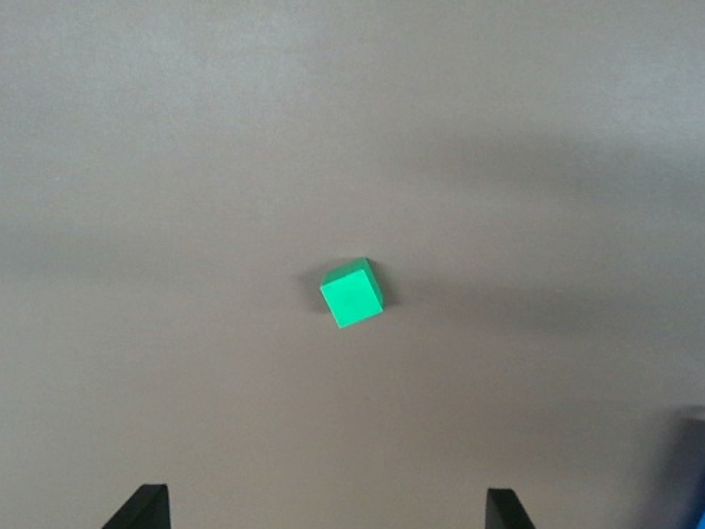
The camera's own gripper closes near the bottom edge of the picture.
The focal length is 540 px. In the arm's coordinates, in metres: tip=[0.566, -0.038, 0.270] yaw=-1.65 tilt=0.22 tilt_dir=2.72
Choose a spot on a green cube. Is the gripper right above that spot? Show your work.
Green cube: at (353, 293)
Where the gripper would land: (371, 312)
Gap right in the picture ≈ -0.013 m
Gap up in the picture ≈ 0.014 m
Picture right, in the arm's axes = (cos(yaw), sin(yaw)) = (cos(-1.65), sin(-1.65)) = (-0.079, -0.997)
Picture up, in the arm's axes = (-sin(yaw), cos(yaw)) = (0.997, -0.079)
Move = gap right × picture right + gap up × picture up = -0.013 × (-0.079, -0.997) + 0.014 × (0.997, -0.079) = (0.015, 0.012) m
Target = tip + move = (0.566, -0.038) + (0.015, 0.012) = (0.581, -0.026) m
Length of the move = √(0.015² + 0.012²) = 0.019 m
Lined up (within 0.02 m)? 0.019 < 0.02, so yes
